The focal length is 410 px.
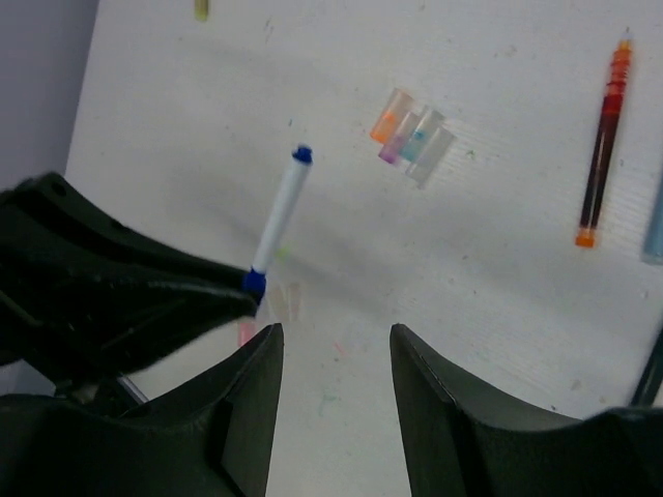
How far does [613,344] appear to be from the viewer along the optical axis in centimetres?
23.2

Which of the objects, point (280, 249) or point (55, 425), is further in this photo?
point (280, 249)

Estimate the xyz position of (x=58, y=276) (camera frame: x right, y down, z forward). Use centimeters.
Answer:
(-12.4, 1.0, 17.8)

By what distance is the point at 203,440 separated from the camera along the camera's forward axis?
0.062 m

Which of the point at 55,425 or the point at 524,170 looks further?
the point at 524,170

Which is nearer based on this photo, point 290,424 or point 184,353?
point 290,424

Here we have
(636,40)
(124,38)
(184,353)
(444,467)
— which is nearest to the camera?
(444,467)

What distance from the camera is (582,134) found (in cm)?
23.7

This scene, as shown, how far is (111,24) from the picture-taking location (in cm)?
48.7

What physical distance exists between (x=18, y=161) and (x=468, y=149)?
59.5 cm

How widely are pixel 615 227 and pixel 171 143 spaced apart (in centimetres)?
40.7

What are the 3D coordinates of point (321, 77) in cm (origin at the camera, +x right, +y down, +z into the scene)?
(-1.5, -14.5, 33.1)

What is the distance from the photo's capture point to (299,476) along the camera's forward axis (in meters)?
0.355

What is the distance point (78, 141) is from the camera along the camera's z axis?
1.758 ft

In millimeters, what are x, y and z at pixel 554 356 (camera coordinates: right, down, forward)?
(132, 63, 249)

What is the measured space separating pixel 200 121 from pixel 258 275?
258mm

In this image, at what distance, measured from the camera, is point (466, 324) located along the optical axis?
0.906 feet

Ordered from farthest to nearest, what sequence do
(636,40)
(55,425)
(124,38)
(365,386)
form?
(124,38), (365,386), (636,40), (55,425)

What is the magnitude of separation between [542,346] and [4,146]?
2.174 ft

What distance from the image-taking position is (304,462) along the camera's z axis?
1.158ft

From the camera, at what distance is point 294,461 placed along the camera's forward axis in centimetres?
35.8

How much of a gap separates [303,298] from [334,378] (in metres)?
0.071

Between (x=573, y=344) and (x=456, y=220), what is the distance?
0.105 metres
